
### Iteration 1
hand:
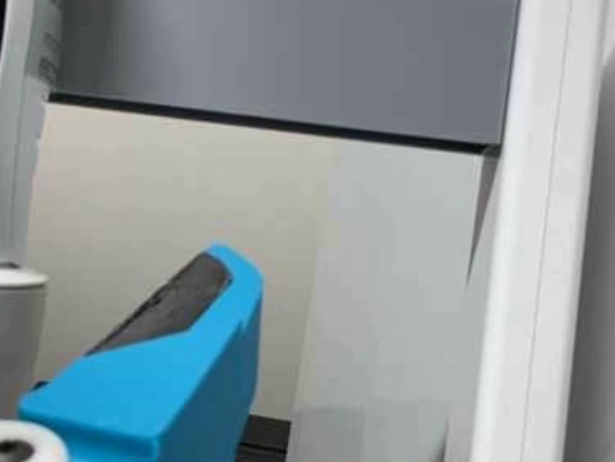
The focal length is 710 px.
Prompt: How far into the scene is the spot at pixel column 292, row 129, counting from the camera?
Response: Roughly 19.5 cm from the viewpoint.


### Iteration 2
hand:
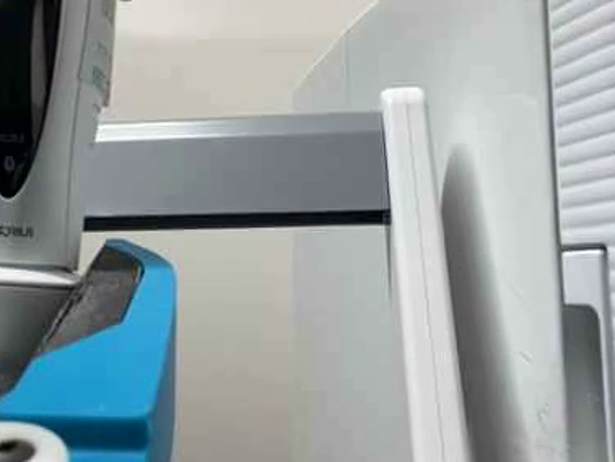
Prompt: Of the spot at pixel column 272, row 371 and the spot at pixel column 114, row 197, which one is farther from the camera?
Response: It would be the spot at pixel column 272, row 371.


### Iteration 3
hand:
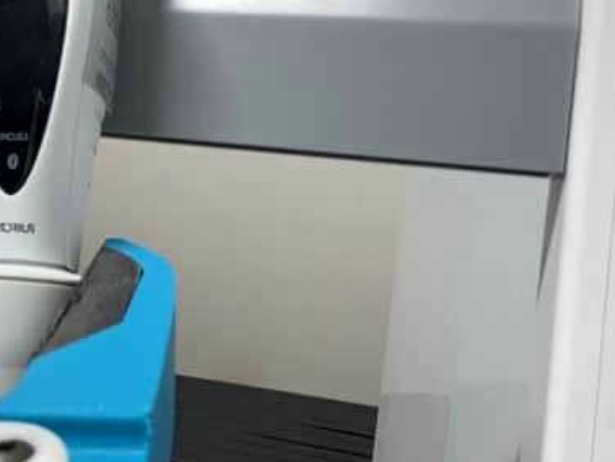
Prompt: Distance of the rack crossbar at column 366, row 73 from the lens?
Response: The depth is 19.8 cm.


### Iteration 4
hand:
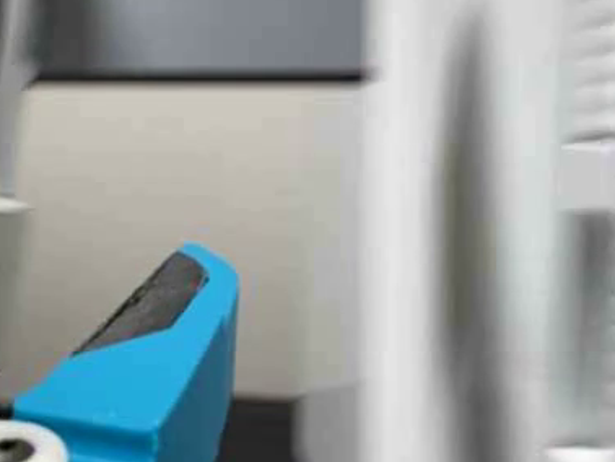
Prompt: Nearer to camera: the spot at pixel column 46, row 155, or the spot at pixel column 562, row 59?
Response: The spot at pixel column 562, row 59.

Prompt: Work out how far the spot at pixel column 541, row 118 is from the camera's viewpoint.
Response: Estimated at 22.3 cm.

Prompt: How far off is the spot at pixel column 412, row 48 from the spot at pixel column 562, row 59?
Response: Around 4.7 cm.

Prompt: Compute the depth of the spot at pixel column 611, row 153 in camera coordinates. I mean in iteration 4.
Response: Looks like 19.2 cm.

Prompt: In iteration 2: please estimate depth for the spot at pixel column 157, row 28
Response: About 101.9 cm.

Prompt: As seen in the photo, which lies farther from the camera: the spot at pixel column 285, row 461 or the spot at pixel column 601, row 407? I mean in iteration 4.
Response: Farther: the spot at pixel column 285, row 461

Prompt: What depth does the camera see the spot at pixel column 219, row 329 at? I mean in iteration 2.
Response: The camera is 93.6 cm from the spot at pixel column 219, row 329.

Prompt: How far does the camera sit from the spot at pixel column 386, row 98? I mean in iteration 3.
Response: About 19.8 cm from the camera.

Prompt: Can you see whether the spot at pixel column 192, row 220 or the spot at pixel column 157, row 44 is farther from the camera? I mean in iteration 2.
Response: I think the spot at pixel column 157, row 44.

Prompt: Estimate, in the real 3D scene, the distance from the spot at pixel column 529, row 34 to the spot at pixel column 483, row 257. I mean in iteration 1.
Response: Looks like 5.7 cm.

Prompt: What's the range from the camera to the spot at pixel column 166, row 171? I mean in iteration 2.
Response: 31.2 cm, roughly.

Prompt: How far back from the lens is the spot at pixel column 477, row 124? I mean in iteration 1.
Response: Roughly 18.6 cm from the viewpoint.

